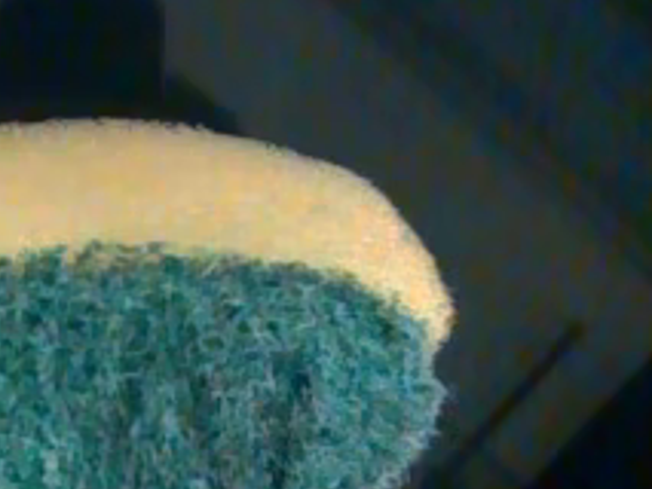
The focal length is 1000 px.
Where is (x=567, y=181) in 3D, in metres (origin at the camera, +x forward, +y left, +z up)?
(0.153, -0.032, 0.008)

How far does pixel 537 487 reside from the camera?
0.527ft

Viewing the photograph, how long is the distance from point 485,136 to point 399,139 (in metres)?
0.012

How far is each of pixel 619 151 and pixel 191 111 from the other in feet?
0.197

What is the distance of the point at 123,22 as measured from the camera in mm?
133

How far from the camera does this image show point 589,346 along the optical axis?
0.158 metres

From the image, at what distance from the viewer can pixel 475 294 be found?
0.153m

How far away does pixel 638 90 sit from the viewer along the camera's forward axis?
0.500 ft

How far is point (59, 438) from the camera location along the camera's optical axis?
65 millimetres

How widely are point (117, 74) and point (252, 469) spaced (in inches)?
3.00

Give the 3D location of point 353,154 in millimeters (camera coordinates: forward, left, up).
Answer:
(144, -3, 12)

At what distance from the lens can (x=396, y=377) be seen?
75 millimetres

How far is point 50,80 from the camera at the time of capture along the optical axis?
5.18 inches

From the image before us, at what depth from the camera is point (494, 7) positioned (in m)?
0.145

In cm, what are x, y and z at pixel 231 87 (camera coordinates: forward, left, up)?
(13.8, 1.3, 2.1)
